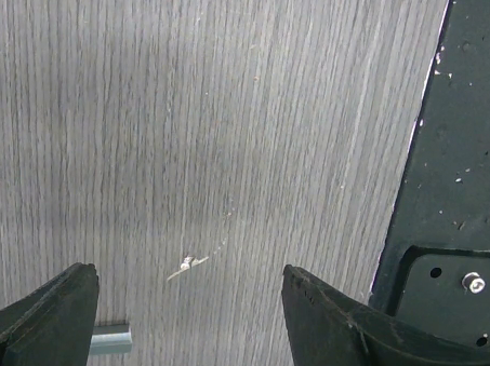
- How distant is the silver screw at [474, 284] from the gripper fingertips? In m, please.
- 0.172 metres.
